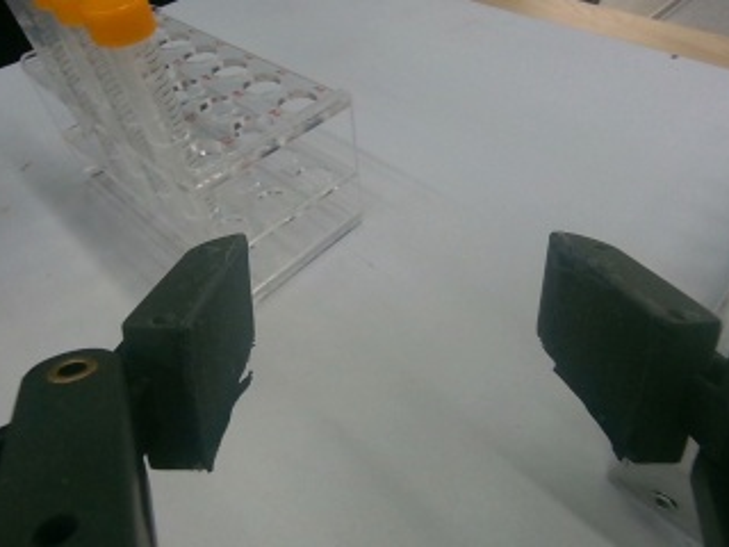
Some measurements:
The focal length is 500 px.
Of the point at x=331, y=340 and the point at x=192, y=461, the more remote from the camera is the point at x=331, y=340.
The point at x=7, y=363 lies at a distance from the point at x=411, y=213 of about 199 mm.
In camera coordinates, the point at x=709, y=254 has a depth of 230 mm.
